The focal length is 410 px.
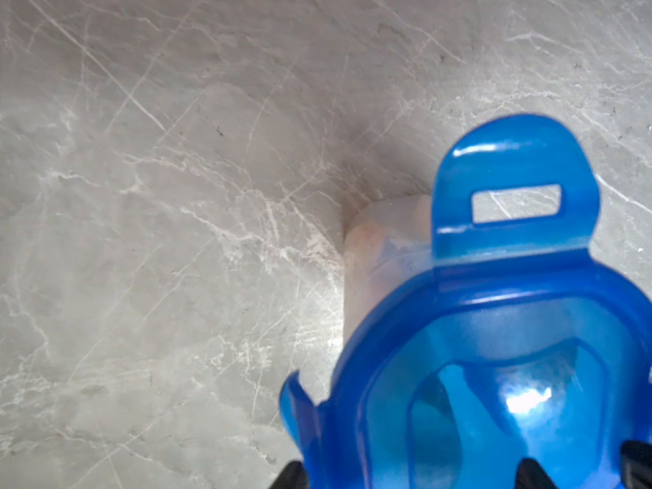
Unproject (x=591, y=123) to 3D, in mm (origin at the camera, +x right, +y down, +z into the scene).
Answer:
(149, -64, 206)

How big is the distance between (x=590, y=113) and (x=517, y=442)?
0.19m

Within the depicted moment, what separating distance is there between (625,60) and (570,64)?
3.3cm

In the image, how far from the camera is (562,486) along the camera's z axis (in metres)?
0.09

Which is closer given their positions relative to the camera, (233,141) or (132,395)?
(233,141)

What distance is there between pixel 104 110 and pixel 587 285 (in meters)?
0.21

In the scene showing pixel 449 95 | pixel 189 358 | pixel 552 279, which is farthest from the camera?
pixel 189 358

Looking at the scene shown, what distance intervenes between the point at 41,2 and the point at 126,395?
0.592ft

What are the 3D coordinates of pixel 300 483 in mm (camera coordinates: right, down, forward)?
(-4, 46, 87)

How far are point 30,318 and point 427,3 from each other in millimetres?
246

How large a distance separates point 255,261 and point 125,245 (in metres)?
0.06

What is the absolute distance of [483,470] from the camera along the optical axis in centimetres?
8.8

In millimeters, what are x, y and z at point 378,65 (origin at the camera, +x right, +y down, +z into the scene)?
(28, -83, 204)

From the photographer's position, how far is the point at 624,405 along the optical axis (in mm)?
85

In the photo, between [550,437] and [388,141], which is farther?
[388,141]

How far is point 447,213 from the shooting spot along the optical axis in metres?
0.07

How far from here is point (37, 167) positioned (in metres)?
0.22

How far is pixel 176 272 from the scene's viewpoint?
0.23m

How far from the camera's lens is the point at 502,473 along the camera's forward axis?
8.8 centimetres

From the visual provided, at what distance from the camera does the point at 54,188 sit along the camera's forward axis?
22.5 centimetres

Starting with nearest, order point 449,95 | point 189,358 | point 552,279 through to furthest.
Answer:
1. point 552,279
2. point 449,95
3. point 189,358

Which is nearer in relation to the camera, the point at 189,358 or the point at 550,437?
the point at 550,437

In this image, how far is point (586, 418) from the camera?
0.09 metres
